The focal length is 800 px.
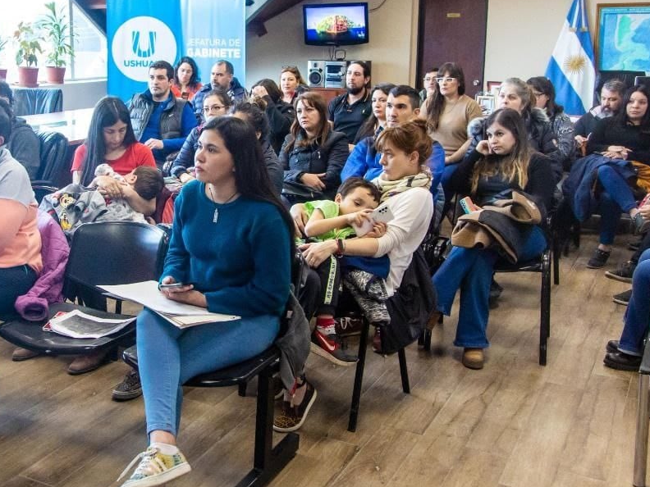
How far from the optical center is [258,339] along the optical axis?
7.83 ft

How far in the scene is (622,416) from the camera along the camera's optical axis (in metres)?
3.00

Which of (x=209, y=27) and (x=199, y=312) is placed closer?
(x=199, y=312)

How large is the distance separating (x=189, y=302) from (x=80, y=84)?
8038 mm

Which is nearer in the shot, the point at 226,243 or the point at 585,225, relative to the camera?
the point at 226,243

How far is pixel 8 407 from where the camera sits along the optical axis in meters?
2.99

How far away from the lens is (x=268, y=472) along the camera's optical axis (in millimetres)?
2493

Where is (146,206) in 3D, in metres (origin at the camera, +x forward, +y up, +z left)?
(3.75, 0.17, 0.83)

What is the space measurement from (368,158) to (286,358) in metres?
1.63

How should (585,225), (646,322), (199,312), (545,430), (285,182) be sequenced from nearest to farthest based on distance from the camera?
(199,312) → (545,430) → (646,322) → (285,182) → (585,225)

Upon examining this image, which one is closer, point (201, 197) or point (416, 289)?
point (201, 197)

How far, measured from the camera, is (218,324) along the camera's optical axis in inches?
94.1

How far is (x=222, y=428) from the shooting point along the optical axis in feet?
9.37

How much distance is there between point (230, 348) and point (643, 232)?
4.13 meters

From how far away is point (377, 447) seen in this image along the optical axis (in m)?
2.74

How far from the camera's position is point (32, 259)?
2.92 metres

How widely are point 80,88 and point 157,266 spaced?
757 cm

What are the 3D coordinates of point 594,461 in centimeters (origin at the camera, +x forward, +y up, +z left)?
(265, -72, -89)

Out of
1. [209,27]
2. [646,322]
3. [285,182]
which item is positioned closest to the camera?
[646,322]

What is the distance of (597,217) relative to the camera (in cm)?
638

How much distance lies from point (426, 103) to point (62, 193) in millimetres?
2786

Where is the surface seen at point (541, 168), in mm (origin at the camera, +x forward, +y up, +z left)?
(3679, 345, -993)

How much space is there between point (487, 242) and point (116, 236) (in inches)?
58.9
